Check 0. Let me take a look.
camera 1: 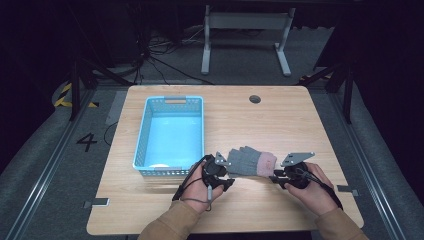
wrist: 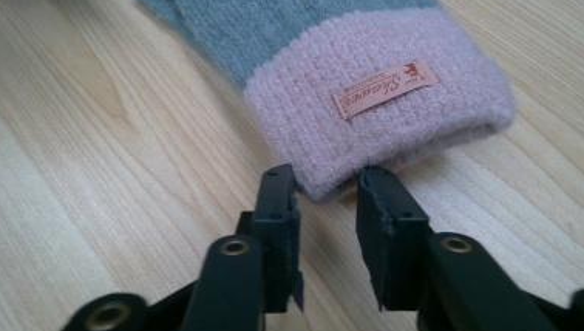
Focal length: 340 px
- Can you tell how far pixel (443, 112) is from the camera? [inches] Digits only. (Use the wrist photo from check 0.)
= 4.1
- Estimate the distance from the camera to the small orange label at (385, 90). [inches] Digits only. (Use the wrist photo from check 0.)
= 4.3
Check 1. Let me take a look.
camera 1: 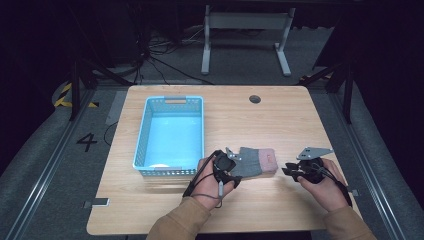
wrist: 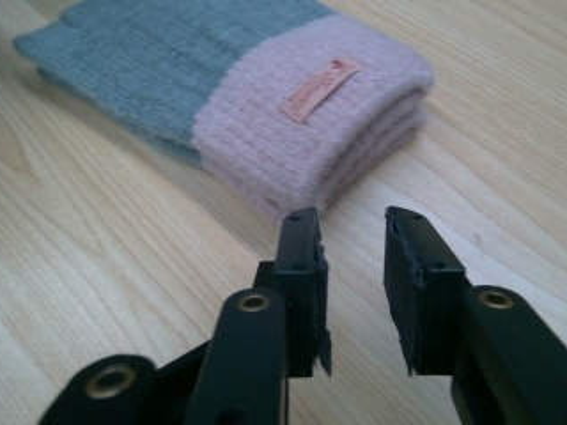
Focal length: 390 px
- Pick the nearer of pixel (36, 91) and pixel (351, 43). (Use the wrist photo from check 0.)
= pixel (351, 43)
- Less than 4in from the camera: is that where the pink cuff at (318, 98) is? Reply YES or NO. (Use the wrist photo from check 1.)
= NO
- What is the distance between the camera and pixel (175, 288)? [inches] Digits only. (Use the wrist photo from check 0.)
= 4.7
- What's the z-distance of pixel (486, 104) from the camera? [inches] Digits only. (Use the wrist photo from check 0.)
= 4.2
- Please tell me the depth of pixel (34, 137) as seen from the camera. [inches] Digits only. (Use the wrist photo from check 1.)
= 6.9
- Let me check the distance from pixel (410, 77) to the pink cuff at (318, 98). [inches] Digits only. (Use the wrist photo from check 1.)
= 1.3
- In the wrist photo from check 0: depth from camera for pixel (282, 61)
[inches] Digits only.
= 5.0
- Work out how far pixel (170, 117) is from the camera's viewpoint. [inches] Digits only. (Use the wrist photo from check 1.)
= 5.8
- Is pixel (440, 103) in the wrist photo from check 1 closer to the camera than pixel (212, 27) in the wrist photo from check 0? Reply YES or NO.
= NO
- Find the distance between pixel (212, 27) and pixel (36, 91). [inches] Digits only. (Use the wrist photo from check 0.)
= 3.3
